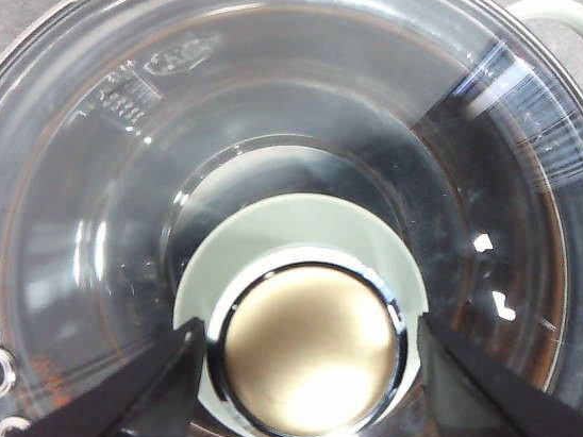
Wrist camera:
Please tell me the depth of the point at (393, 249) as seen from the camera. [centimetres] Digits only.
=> 12.9
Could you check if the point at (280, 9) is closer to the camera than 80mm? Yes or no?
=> No.
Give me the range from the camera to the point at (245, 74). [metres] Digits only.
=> 0.224
